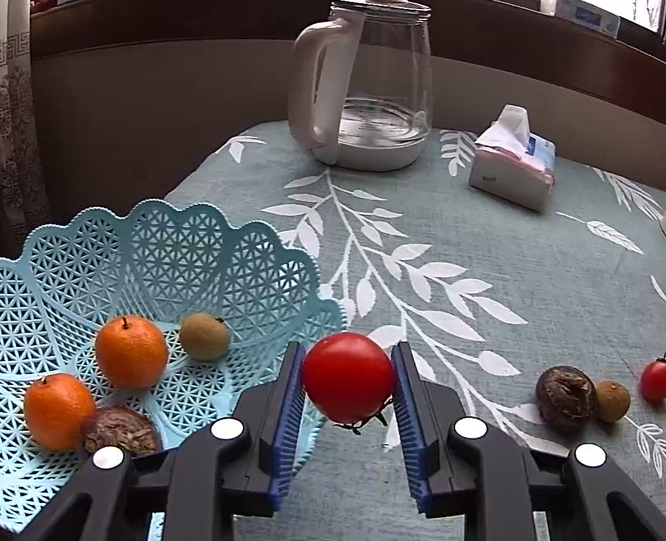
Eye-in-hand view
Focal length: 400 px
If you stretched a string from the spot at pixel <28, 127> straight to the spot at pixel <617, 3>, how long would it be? 128.5 cm.
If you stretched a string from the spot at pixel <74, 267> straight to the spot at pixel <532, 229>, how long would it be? 39.1 cm.
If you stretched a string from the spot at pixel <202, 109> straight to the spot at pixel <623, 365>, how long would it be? 72.1 cm.
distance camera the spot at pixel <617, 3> 52.4 cm.
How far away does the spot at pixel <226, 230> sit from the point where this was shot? 24.5 cm.
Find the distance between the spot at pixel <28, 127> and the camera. 62.5 cm.
